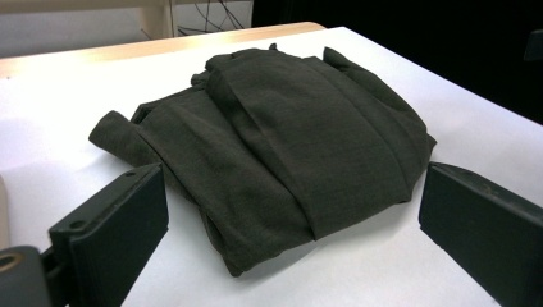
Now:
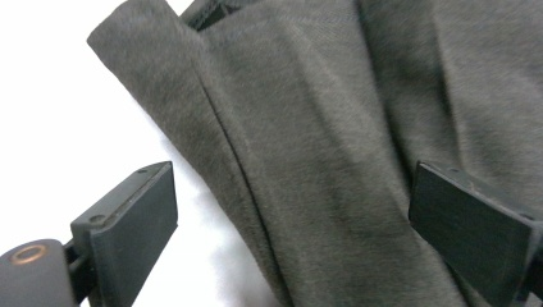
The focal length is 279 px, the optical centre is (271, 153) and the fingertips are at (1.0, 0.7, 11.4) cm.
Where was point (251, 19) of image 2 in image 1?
[159, 110]
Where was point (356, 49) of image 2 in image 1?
[211, 106]
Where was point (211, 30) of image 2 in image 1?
[143, 121]
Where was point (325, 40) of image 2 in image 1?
[194, 107]
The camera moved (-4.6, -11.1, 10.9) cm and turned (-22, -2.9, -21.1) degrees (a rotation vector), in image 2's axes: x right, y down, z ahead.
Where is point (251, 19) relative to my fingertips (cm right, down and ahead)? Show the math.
In image 1: (159, 110)
Lens distortion: small
Corrected for the turn = (159, 110) rotated by (22, 2.9, 21.1) degrees = (205, -53)
Parallax in y = -53 - 19 = -72 px
Pixels from centre = -53 - 153 = -206 px
Depth = (focal length × move down - pixels from centre × move ahead) / parallax = (279 × (-11.1) - (-206) × 10.9) / (-72) = (-3096.9 - (-2245.4)) / (-72) = -851.5 / (-72) = 11.8 cm
Right of the camera = (x - centre x) × depth / focal length = (251 - 271) × 11.8 / 279 = -0.8 cm
Down from the camera = (y - centre y) × depth / focal length = (19 - 153) × 11.8 / 279 = -5.7 cm
From the fingertips = (right, down, depth) - fingertips = (-0.8, -5.7, 11.8) - (1.0, 0.7, 11.4) = (-1.8, -6.4, 0.4) cm
Would the fingertips close on that exact spot? no
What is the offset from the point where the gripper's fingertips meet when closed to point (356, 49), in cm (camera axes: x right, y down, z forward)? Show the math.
In image 1: (211, 106)
Lens distortion: small
Corrected for the turn = (211, 106) rotated by (22, 2.9, 21.1) degrees = (263, -35)
Parallax in x = 263 - 356 = -93 px
Pixels from centre = 263 - 271 = -8 px
Depth = (focal length × move right - pixels from centre × move ahead) / parallax = (279 × (-4.6) - (-8) × 10.9) / (-93) = (-1283.4 - (-87.2)) / (-93) = -1196.2 / (-93) = 12.9 cm
Right of the camera = (x - centre x) × depth / focal length = (356 - 271) × 12.9 / 279 = 3.9 cm
Down from the camera = (y - centre y) × depth / focal length = (49 - 153) × 12.9 / 279 = -4.8 cm
From the fingertips = (right, down, depth) - fingertips = (3.9, -4.8, 12.9) - (1.0, 0.7, 11.4) = (2.9, -5.5, 1.5) cm
Would the fingertips close on that exact spot? no
